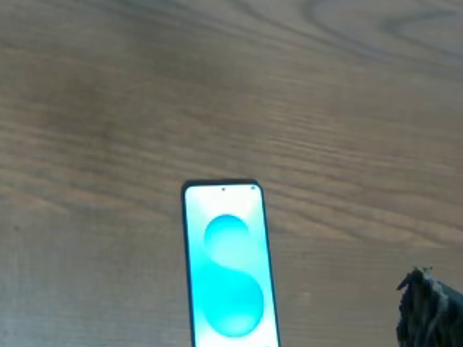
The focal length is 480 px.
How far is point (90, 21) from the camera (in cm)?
45.6
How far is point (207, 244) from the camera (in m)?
0.416
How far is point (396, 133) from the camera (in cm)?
50.3
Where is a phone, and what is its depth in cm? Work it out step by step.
Location: (229, 273)
Endpoints: (187, 280), (272, 272)
Apparent span = sqrt((272 - 187)^2 + (280 - 272)^2) = 85 px
Physical span ≈ 7.7 cm
Distance from the camera = focal length * physical span / apparent span = 480 * 7.7 / 85 = 43.5 cm
